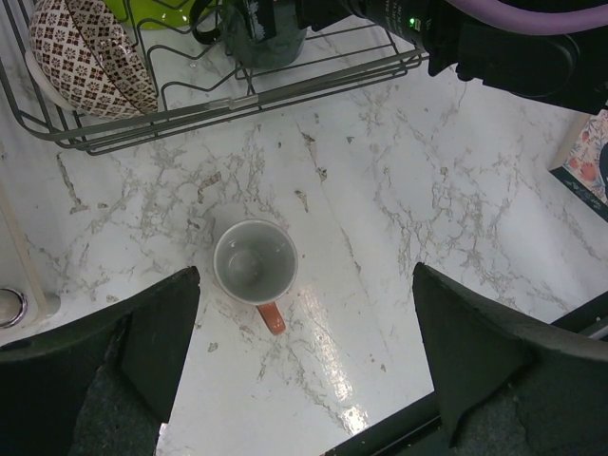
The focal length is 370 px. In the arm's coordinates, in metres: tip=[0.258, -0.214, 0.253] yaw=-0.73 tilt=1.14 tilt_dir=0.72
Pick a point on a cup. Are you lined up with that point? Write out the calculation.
Cup: at (254, 256)
Where the gripper would land if it went straight down: (258, 299)
Error right in the image ≈ 0.004 m
Error up in the image ≈ 0.048 m
Image right, in the arm's axes = (cos(yaw), sin(yaw)) = (cos(-0.73), sin(-0.73)) = (0.745, -0.667)
Image up, in the arm's axes = (-sin(yaw), cos(yaw)) = (0.667, 0.745)
Move = error right · image right + error up · image up = 0.004 · (0.745, -0.667) + 0.048 · (0.667, 0.745) = (0.035, 0.033) m
New position = tip + move = (0.258, -0.214) + (0.035, 0.033) = (0.293, -0.181) m
Length of the move = √(0.035² + 0.033²) = 0.048 m
Lined up (within 0.02 m)? 0.048 ≥ 0.02, so no
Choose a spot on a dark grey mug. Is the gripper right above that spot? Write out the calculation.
Dark grey mug: at (273, 52)
Where the gripper would land if it went straight down: (258, 299)
Error right in the image ≈ 0.011 m
Error up in the image ≈ 0.253 m
Image right, in the arm's axes = (cos(yaw), sin(yaw)) = (cos(-0.73), sin(-0.73)) = (0.745, -0.667)
Image up, in the arm's axes = (-sin(yaw), cos(yaw)) = (0.667, 0.745)
Move = error right · image right + error up · image up = 0.011 · (0.745, -0.667) + 0.253 · (0.667, 0.745) = (0.177, 0.181) m
New position = tip + move = (0.258, -0.214) + (0.177, 0.181) = (0.435, -0.033) m
Length of the move = √(0.177² + 0.181²) = 0.253 m
Lined up (within 0.02 m)? 0.253 ≥ 0.02, so no
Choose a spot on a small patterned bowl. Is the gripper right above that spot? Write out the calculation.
Small patterned bowl: at (83, 51)
Where the gripper would land if it went straight down: (258, 299)
Error right in the image ≈ -0.134 m
Error up in the image ≈ 0.166 m
Image right, in the arm's axes = (cos(yaw), sin(yaw)) = (cos(-0.73), sin(-0.73)) = (0.745, -0.667)
Image up, in the arm's axes = (-sin(yaw), cos(yaw)) = (0.667, 0.745)
Move = error right · image right + error up · image up = -0.134 · (0.745, -0.667) + 0.166 · (0.667, 0.745) = (0.011, 0.213) m
New position = tip + move = (0.258, -0.214) + (0.011, 0.213) = (0.269, -0.001) m
Length of the move = √(0.011² + 0.213²) = 0.213 m
Lined up (within 0.02 m)? 0.213 ≥ 0.02, so no
